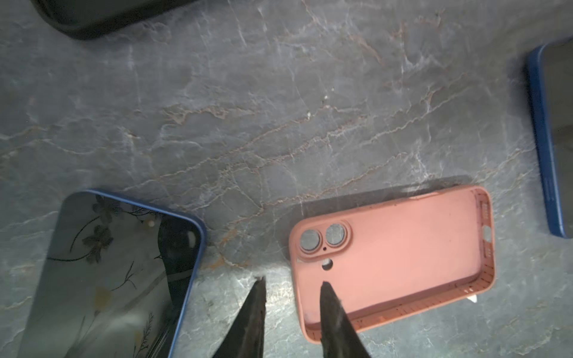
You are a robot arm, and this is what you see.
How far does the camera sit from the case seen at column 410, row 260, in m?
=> 0.144 m
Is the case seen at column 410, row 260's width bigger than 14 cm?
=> No
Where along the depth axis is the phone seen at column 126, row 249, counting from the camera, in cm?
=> 10.5 cm
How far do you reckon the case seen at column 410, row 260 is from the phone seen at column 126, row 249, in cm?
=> 17.8 cm
